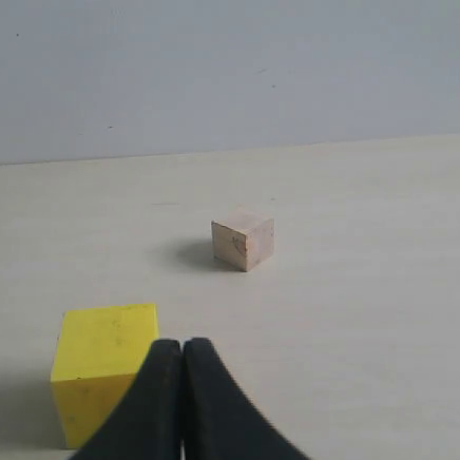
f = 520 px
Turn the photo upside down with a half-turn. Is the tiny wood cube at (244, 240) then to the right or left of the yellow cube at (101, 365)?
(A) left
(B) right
(A)
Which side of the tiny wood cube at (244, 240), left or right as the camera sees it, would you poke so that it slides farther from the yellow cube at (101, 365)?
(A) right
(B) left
(B)
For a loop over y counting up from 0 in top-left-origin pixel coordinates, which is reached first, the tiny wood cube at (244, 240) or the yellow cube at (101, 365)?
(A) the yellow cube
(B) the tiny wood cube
(B)
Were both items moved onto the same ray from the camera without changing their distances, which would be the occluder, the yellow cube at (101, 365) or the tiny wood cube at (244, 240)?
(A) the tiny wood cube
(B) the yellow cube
(B)
